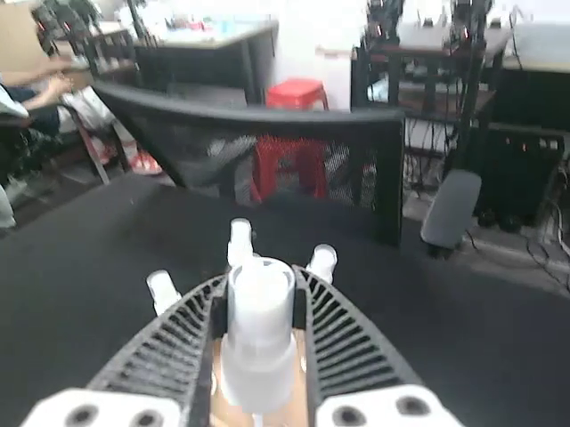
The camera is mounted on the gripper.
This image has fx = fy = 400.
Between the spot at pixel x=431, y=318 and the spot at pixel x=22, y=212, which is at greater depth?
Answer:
the spot at pixel x=22, y=212
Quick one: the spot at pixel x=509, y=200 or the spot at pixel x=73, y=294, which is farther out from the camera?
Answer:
the spot at pixel x=509, y=200
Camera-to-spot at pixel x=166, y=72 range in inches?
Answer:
approx. 87.1 in
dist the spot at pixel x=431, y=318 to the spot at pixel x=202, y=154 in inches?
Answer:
approx. 14.6 in
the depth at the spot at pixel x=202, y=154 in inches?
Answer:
approx. 23.0 in
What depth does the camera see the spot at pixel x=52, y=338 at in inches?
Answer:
approx. 17.8 in
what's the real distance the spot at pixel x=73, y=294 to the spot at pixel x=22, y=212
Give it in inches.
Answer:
approx. 63.1 in
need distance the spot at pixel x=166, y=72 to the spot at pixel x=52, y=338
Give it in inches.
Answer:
approx. 79.0 in
